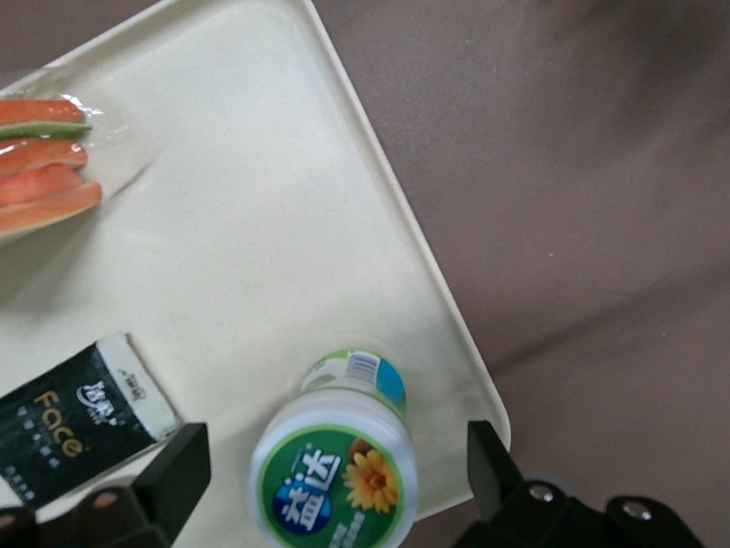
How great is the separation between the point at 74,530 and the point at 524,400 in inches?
7.24

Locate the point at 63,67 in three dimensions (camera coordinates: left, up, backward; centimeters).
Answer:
(14.6, 9.8, -20.7)

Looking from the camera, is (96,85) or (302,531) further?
(96,85)

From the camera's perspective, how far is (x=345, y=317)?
0.212 metres

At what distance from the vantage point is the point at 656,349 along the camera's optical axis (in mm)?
208

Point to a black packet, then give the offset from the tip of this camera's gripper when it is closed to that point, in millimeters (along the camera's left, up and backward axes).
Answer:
(75, 417), offset (121, -10, -38)

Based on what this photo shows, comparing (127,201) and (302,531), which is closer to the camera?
(302,531)

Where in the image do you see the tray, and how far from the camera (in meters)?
[251, 227], 0.210 meters

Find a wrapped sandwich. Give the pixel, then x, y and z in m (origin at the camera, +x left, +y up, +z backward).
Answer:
[46, 160], at (0.141, 0.050, -0.190)

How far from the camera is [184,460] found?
0.120m

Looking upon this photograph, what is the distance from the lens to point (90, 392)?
193mm

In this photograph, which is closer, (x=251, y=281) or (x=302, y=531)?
(x=302, y=531)

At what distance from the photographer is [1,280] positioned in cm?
21.8

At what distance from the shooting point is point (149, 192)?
211mm

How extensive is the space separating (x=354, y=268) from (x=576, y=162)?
0.115m

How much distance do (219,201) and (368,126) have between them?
0.079 meters

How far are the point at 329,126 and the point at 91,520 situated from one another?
0.170m

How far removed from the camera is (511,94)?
7.92 inches

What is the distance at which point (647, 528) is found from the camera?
0.276ft

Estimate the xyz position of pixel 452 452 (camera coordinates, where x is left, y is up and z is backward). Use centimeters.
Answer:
(-4.0, -8.7, -21.4)
